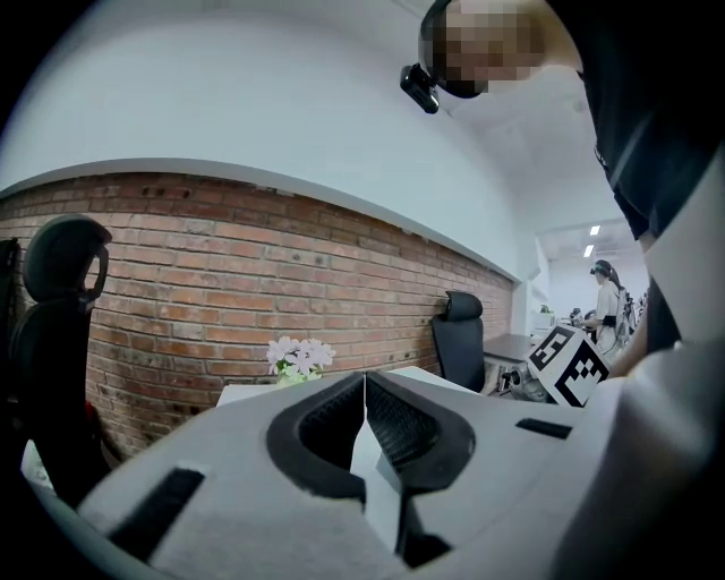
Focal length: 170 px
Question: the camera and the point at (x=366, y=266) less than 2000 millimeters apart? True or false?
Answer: True.

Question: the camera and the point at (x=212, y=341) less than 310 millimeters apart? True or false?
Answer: False.

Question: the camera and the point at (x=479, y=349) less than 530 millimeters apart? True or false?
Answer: False.

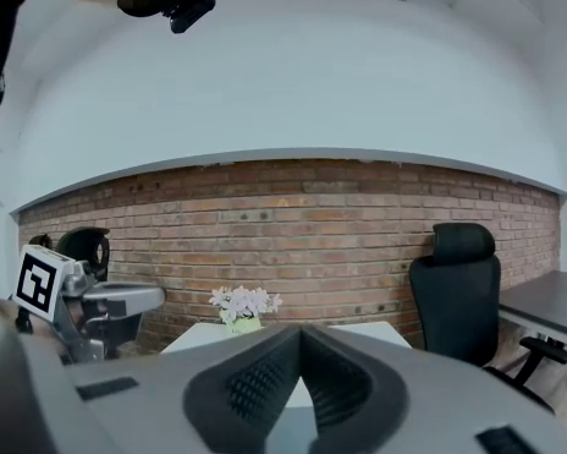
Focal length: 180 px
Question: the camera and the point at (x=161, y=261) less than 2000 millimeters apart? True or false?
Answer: True.

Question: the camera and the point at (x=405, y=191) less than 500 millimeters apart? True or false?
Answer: False.

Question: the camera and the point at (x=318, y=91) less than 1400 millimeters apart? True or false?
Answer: True.

